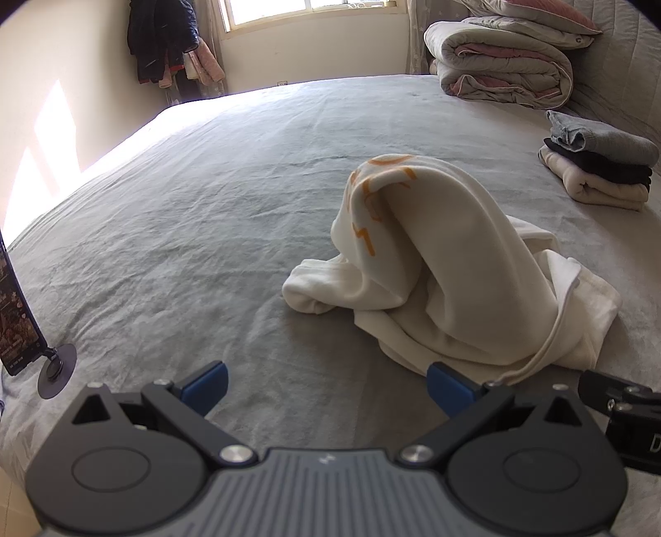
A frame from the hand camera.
The camera is separated from the grey bed at pixel <206, 231> by 40.8 cm.
In the real scene, the grey bed at pixel <206, 231> and the surface at <162, 134> are separated by 92.1 cm, point to point.
The z-distance from the camera to the surface at <369, 418> is 20.7 cm.
The distance between the lens and the surface at <162, 134> is 98.4 cm.
